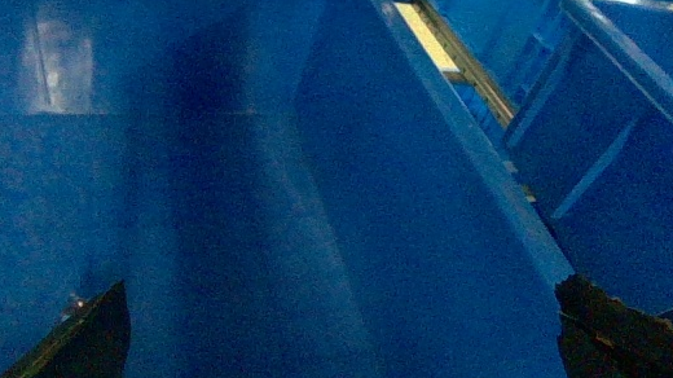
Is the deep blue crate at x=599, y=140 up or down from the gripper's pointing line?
down
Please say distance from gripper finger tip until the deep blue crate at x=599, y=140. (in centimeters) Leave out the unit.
43.3
